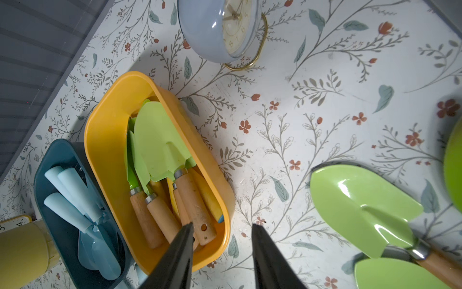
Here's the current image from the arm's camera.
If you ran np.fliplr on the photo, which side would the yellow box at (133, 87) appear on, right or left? Right
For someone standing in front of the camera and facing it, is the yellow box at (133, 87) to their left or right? Right
